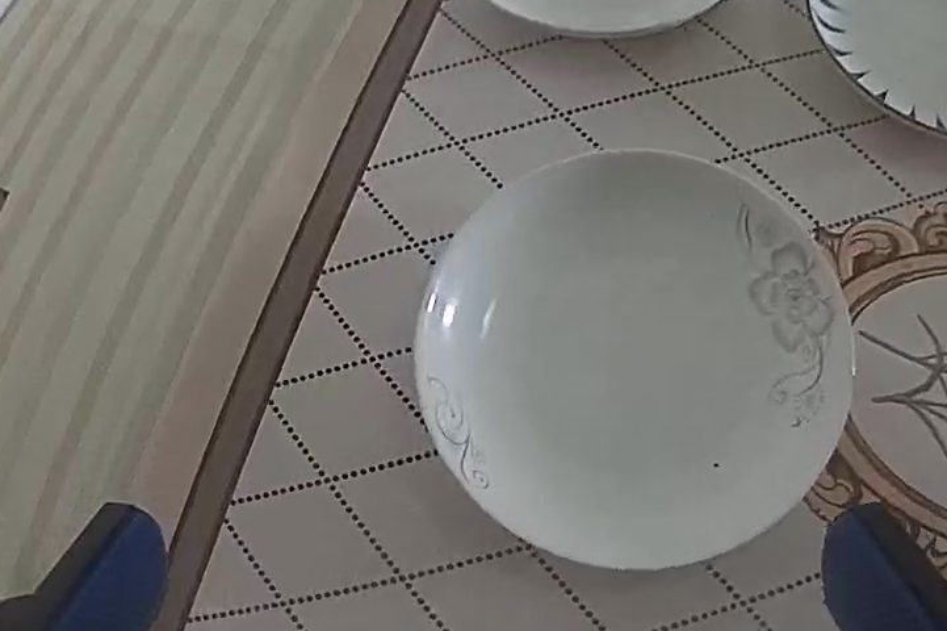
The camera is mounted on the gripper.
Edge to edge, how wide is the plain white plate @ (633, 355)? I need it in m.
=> about 0.211 meters
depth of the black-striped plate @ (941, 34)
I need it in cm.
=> about 44.8 centimeters
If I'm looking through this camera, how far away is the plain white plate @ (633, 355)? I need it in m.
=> about 0.397 meters
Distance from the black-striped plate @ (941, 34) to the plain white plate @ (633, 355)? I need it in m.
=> about 0.301 meters
